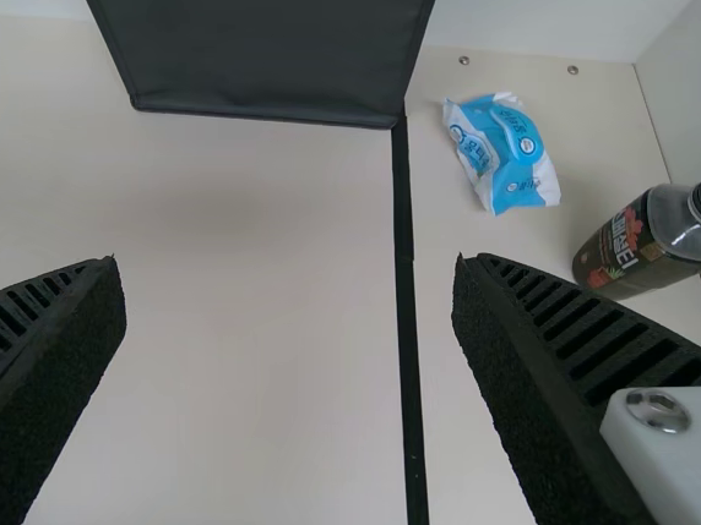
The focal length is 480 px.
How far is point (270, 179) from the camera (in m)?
0.498
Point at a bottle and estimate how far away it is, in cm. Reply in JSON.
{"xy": [635, 250], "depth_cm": 39.0}
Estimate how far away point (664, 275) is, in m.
0.391
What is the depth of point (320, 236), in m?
0.475
